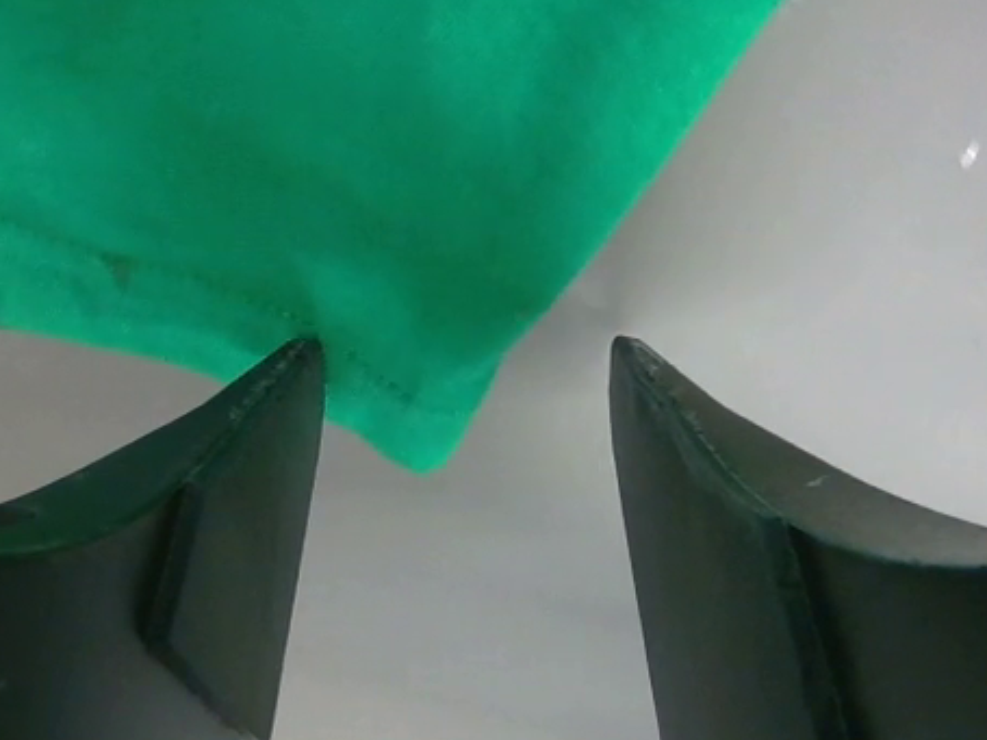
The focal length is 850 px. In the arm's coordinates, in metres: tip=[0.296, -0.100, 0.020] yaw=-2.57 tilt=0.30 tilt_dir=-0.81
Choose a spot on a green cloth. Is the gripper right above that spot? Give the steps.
Green cloth: at (270, 35)
Spot straight below the gripper: (463, 362)
Gap right in the picture ~ -0.027 m
Gap up in the picture ~ 0.058 m
Picture right, in the arm's axes = (cos(yaw), sin(yaw)) = (cos(-2.57), sin(-2.57)) = (-0.841, -0.541)
Picture up, in the arm's axes = (-sin(yaw), cos(yaw)) = (0.541, -0.841)
Move = gap right * picture right + gap up * picture up = -0.027 * (-0.841, -0.541) + 0.058 * (0.541, -0.841) = (0.054, -0.034) m
Goal = tip + move = (0.296, -0.100) + (0.054, -0.034) = (0.350, -0.134) m
Distance to move = sqrt(0.054**2 + (-0.034)**2) = 0.064 m
Lined up (within 0.02 m)? 0.064 >= 0.02, so no
